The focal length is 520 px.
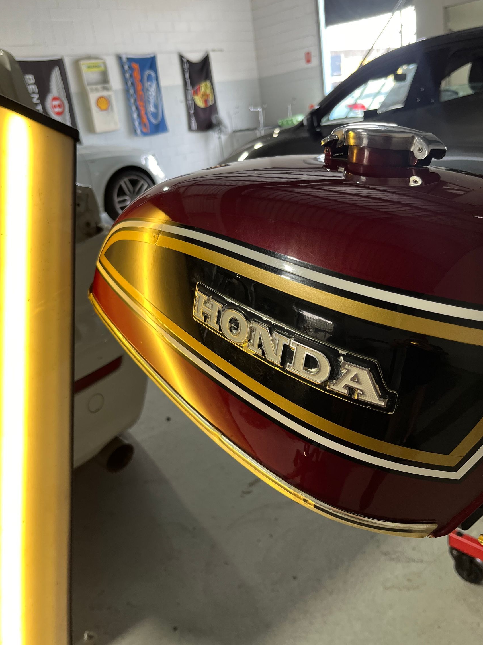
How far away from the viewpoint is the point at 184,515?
153 cm

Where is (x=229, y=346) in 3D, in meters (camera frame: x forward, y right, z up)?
(0.61, -0.01, -0.03)

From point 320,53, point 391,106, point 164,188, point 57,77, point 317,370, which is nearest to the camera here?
point 317,370

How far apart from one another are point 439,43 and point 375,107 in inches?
35.1

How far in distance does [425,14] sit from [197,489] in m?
4.20

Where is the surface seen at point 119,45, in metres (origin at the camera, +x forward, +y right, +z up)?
(6.48, -1.54, 3.49)

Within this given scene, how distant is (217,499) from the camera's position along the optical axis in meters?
1.59

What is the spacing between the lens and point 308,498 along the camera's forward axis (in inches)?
23.3

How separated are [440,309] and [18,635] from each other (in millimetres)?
687

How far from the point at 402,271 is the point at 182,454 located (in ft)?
4.81

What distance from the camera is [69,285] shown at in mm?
781

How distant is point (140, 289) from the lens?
76 cm

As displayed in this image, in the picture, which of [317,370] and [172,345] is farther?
[172,345]

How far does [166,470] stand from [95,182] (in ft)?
11.9

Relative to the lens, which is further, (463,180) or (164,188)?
(164,188)

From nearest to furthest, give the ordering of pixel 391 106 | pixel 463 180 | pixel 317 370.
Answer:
pixel 317 370 → pixel 463 180 → pixel 391 106

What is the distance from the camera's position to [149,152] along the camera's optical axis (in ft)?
20.1

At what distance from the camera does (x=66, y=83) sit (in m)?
5.99

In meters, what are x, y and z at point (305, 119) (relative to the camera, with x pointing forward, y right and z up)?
(2.81, 0.35, 1.11)

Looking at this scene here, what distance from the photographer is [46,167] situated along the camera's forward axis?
73cm

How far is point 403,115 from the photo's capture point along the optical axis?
7.20ft

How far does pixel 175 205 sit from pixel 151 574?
1.02 metres

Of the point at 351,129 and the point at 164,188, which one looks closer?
the point at 351,129
